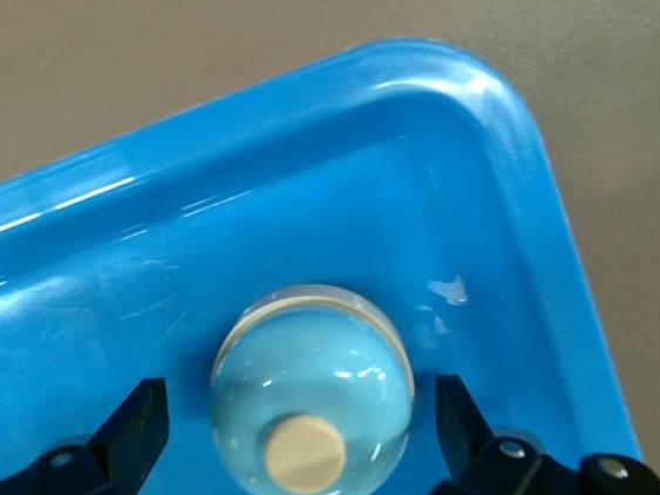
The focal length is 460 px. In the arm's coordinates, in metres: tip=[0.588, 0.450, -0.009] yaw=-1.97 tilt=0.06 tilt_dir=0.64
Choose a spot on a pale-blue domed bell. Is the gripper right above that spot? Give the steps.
Pale-blue domed bell: at (311, 400)
Going straight down, the gripper lands at: (301, 384)
Error right in the image ≈ 0.008 m
Error up in the image ≈ 0.016 m (as if seen from straight overhead; perspective puts the point's pixel below the landing spot)
Image right, in the arm's axes = (cos(yaw), sin(yaw)) = (cos(-1.97), sin(-1.97)) = (-0.389, -0.921)
Image up, in the arm's axes = (-sin(yaw), cos(yaw)) = (0.921, -0.389)
Move = error right · image right + error up · image up = 0.008 · (-0.389, -0.921) + 0.016 · (0.921, -0.389) = (0.012, -0.014) m
Goal = tip + move = (0.588, 0.450) + (0.012, -0.014) = (0.600, 0.436) m
Length of the move = √(0.012² + (-0.014)²) = 0.018 m
Lined up (within 0.02 m)? 0.018 < 0.02, so yes
